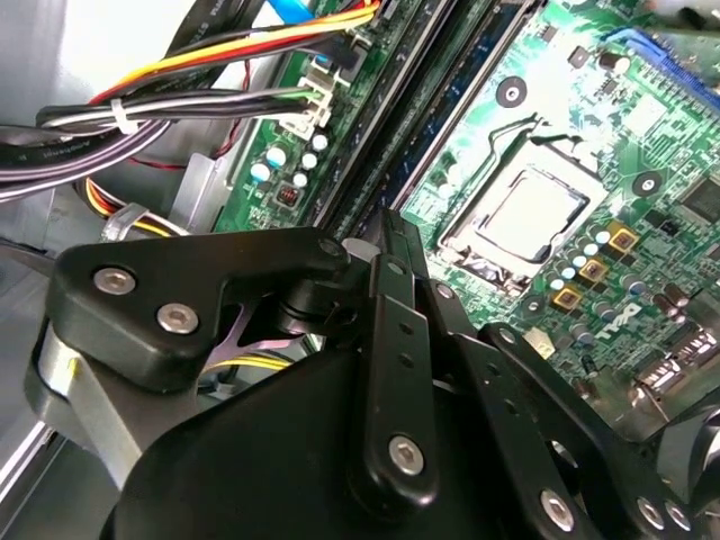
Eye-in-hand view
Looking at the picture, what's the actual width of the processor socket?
About 6.6 centimeters
